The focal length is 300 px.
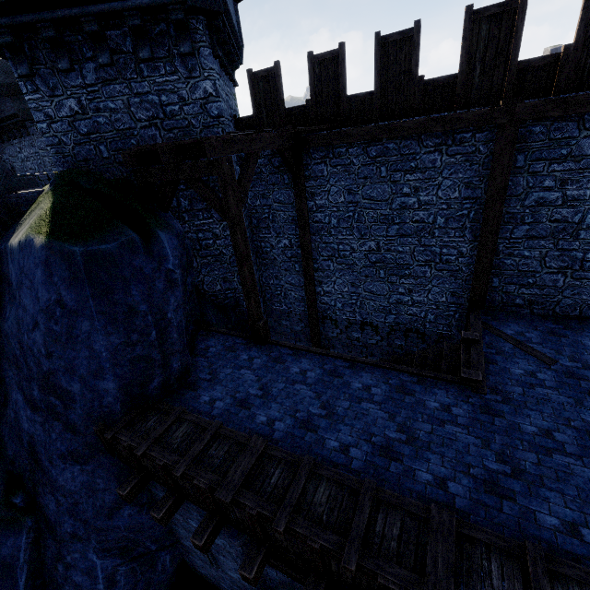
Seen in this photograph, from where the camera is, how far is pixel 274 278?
37.3 feet

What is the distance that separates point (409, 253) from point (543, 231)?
3.03 m

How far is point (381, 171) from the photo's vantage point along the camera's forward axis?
26.2 feet

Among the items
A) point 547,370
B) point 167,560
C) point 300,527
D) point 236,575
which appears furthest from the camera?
point 167,560

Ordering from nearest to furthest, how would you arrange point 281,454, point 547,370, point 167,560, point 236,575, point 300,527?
point 300,527 → point 281,454 → point 547,370 → point 236,575 → point 167,560

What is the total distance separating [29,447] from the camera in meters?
6.91

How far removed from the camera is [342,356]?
715 cm

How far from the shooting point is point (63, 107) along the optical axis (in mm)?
7703

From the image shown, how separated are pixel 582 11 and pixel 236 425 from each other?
10.7 m

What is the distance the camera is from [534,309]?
25.7 ft

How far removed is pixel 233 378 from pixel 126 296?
9.81ft

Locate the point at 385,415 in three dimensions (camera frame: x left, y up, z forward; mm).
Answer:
(-1725, -2286, 5605)

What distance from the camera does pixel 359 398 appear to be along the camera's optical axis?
6.04 metres

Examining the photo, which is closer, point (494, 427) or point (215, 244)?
point (494, 427)

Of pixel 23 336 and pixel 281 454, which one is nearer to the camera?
pixel 281 454

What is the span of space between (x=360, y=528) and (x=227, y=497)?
201 centimetres

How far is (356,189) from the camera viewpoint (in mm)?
8484

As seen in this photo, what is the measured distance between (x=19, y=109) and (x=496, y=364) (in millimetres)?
29172

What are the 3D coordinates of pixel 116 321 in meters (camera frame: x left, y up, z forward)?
(3.79, -0.56, 6.27)

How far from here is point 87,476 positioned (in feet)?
21.7

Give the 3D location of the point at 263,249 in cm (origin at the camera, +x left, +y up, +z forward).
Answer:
(118, 170, 1096)

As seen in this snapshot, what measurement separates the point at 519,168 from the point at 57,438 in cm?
1200
